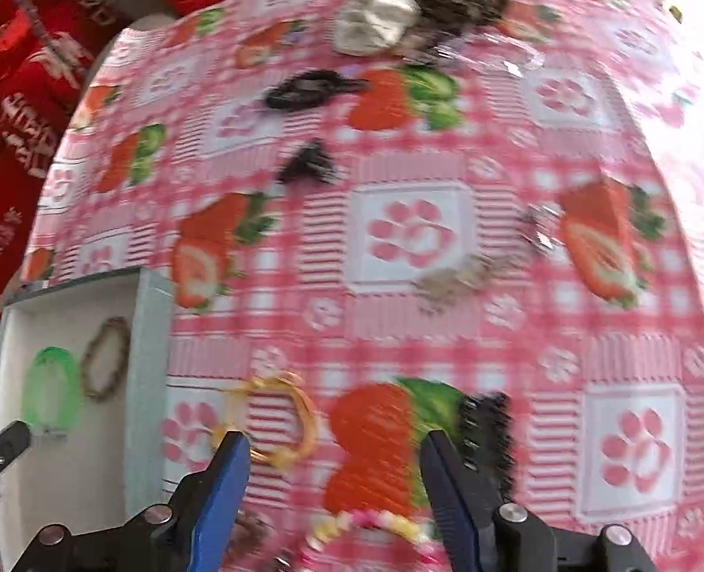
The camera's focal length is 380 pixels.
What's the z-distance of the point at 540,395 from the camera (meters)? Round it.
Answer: 0.17 m
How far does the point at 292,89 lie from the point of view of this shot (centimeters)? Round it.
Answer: 27 cm
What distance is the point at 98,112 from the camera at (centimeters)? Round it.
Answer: 38 cm
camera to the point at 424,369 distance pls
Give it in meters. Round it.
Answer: 0.19 m
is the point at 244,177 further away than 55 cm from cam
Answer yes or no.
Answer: no
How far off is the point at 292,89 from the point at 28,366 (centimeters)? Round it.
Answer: 34 cm
